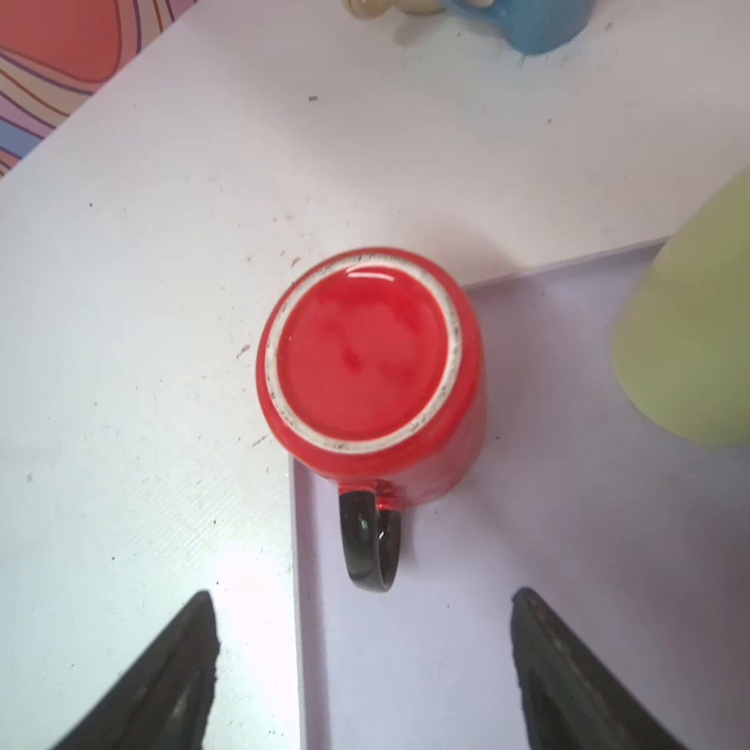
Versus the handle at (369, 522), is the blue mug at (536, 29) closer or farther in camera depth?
Farther.
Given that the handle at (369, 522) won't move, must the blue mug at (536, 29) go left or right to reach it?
Left.
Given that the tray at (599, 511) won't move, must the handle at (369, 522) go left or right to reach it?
Right.
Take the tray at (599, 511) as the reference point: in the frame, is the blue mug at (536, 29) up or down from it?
Up.
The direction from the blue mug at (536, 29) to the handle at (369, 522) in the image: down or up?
Down.
